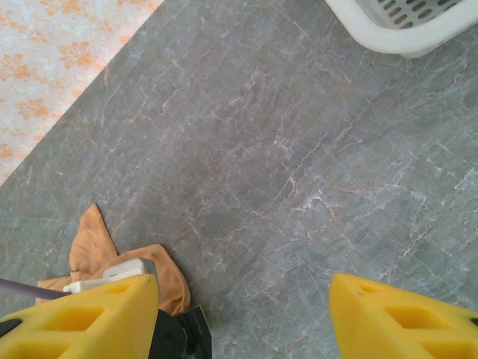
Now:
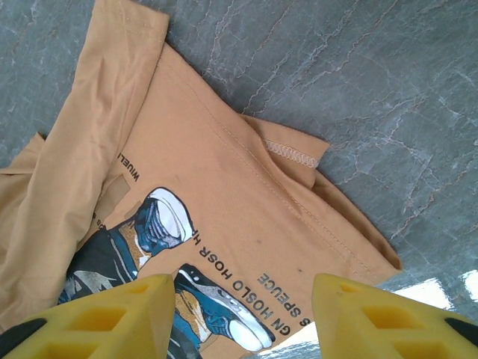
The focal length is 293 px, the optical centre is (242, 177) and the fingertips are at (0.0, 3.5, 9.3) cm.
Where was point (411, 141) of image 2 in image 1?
[411, 186]
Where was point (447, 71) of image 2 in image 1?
[430, 142]
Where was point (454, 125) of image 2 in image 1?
[439, 176]
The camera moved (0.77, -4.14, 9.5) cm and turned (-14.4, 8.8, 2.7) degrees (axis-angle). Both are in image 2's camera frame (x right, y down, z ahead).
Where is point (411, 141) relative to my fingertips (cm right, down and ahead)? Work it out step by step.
In image 1: (411, 186)
Lens distortion: small
Without the rotation = (411, 186) rotated by (14.4, -8.8, -2.7) degrees = (357, 107)
Parallax in x = 357 - 411 = -54 px
Pixels from centre = 357 - 242 = 115 px
Depth = (focal length * move right - pixels from centre * move ahead) / parallax = (293 * 0.77 - 115 * 9.5) / (-54) = (225.61 - 1092.5) / (-54) = -866.89 / (-54) = 16.1 cm
Right of the camera = (x - centre x) * depth / focal length = (411 - 242) * 16.1 / 293 = 9.3 cm
Down from the camera = (y - centre y) * depth / focal length = (141 - 177) * 16.1 / 293 = -2.0 cm
Offset = (right, down, depth) - fingertips = (9.3, -2.0, 16.1) - (0.0, 3.5, 9.3) = (9.3, -5.5, 6.8) cm
Would closing now pinch that exact spot? no
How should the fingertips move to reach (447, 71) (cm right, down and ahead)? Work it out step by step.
In image 1: (430, 142)
Lens distortion: small
Without the rotation = (430, 142) rotated by (14.4, -8.8, -2.7) degrees = (378, 62)
Parallax in x = 378 - 447 = -69 px
Pixels from centre = 378 - 242 = 136 px
Depth = (focal length * move right - pixels from centre * move ahead) / parallax = (293 * 0.77 - 136 * 9.5) / (-69) = (225.61 - 1292) / (-69) = -1066.39 / (-69) = 15.5 cm
Right of the camera = (x - centre x) * depth / focal length = (447 - 242) * 15.5 / 293 = 10.8 cm
Down from the camera = (y - centre y) * depth / focal length = (71 - 177) * 15.5 / 293 = -5.6 cm
Offset = (right, down, depth) - fingertips = (10.8, -5.6, 15.5) - (0.0, 3.5, 9.3) = (10.8, -9.1, 6.2) cm
Would closing now pinch that exact spot? no
